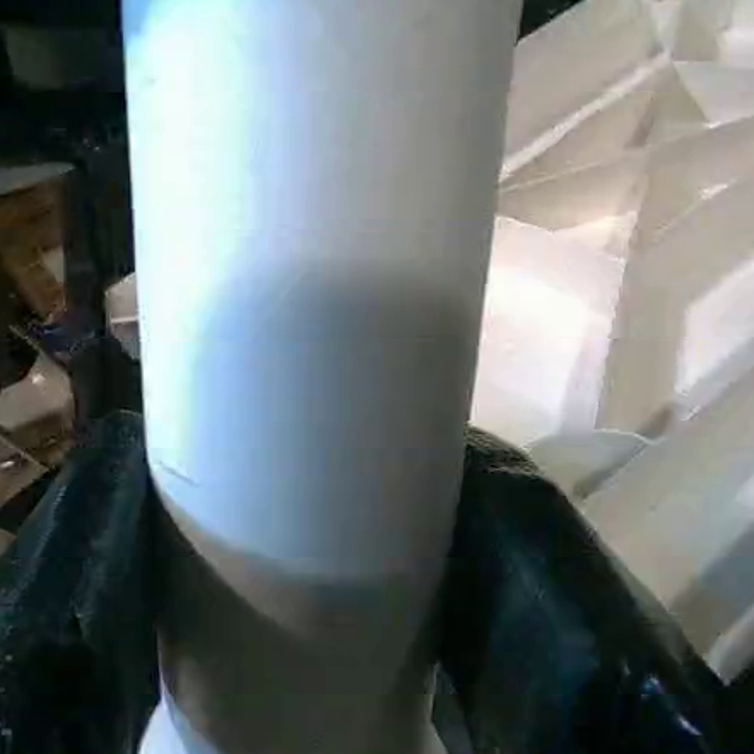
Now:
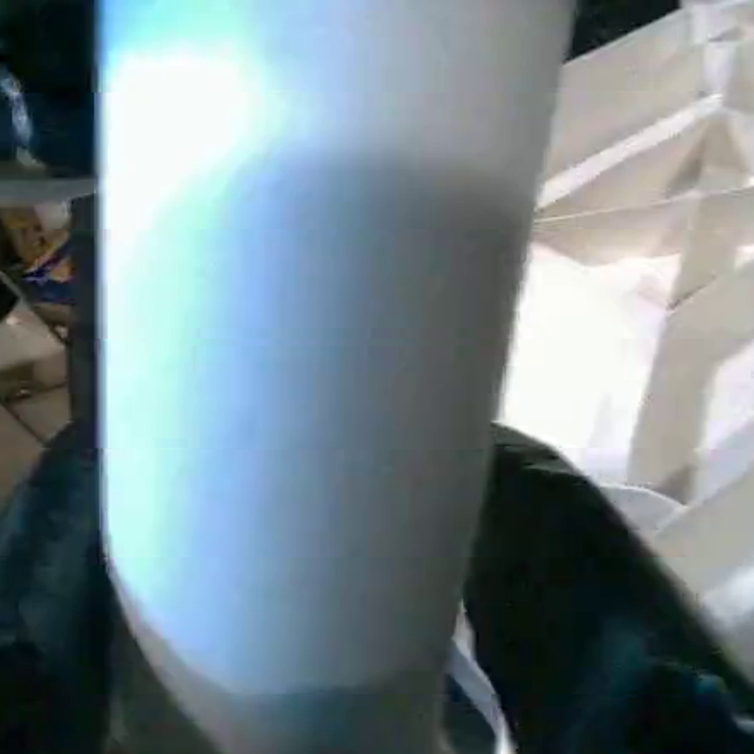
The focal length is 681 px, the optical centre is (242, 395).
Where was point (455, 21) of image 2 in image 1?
out of view
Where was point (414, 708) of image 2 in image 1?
on the gripper
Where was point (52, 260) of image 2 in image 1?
[64, 310]
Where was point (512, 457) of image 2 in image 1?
on the gripper
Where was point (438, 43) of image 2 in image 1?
out of view
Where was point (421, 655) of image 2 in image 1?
on the gripper
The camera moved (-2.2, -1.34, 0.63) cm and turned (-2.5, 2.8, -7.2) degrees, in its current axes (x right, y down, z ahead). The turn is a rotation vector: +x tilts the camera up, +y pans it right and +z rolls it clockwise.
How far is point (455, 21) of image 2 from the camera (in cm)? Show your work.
Match in image 1: out of view, so can't triangulate
Estimated depth: about 4.8 cm
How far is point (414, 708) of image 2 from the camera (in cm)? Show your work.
Match in image 1: it moves with the camera, so can't triangulate
Estimated depth: about 7.5 cm
